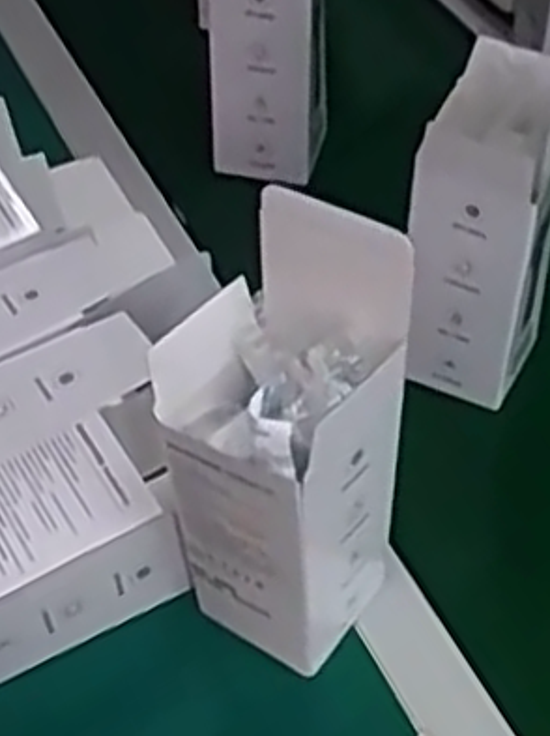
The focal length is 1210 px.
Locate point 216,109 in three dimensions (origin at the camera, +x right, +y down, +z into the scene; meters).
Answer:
(-0.040, -0.175, 0.830)

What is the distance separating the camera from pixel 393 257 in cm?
46.6

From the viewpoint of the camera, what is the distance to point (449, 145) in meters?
0.627

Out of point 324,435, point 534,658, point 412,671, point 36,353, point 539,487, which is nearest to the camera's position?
point 324,435

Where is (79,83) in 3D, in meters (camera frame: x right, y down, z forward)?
(-0.189, -0.275, 1.184)

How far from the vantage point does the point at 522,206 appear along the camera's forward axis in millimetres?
610

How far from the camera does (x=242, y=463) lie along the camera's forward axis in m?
0.496

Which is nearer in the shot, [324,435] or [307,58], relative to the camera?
[324,435]

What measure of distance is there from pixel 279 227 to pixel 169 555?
0.209 metres

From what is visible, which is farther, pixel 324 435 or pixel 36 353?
pixel 36 353

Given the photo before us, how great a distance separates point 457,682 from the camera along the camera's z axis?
1.992ft

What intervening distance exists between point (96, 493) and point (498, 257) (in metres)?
0.246

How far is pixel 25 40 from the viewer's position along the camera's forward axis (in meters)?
1.139

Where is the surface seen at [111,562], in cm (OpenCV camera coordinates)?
(-8.0, 9.6, 59.2)

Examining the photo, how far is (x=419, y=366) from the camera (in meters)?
0.715

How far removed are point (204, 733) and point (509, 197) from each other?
1.017ft

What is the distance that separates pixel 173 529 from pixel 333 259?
0.194m

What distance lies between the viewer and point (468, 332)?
689 millimetres

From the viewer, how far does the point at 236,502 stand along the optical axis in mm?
521

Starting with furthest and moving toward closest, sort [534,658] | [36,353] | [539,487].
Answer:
[539,487] → [534,658] → [36,353]

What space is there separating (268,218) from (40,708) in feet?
0.957

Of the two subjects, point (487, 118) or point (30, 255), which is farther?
point (30, 255)

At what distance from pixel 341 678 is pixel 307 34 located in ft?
1.356
